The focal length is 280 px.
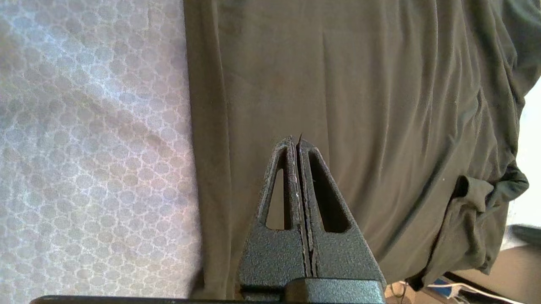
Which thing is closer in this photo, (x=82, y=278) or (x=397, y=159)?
(x=82, y=278)

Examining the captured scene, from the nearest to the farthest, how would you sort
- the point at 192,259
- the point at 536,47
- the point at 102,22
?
the point at 102,22 → the point at 192,259 → the point at 536,47

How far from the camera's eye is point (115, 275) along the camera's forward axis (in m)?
0.15

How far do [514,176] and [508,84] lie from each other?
0.451 feet

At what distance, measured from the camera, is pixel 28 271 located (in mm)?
135

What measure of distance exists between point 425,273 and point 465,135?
18.4cm

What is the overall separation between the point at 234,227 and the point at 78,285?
0.285 feet

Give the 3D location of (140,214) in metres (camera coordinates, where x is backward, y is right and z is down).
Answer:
(-0.145, -0.069, 0.031)

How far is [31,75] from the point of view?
0.396 ft

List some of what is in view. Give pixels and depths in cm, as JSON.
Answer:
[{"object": "bare sheet", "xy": [84, 127], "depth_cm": 12.9}]

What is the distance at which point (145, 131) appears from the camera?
0.14m

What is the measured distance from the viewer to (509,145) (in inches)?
13.78

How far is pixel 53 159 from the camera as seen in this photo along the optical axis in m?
0.13

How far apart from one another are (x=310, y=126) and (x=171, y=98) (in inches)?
3.58

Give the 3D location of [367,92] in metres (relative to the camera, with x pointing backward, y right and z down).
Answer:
(-0.206, 0.074, -0.048)

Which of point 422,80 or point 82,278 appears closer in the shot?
point 82,278

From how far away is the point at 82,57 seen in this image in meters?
0.12

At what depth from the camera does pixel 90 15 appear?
12.1 centimetres
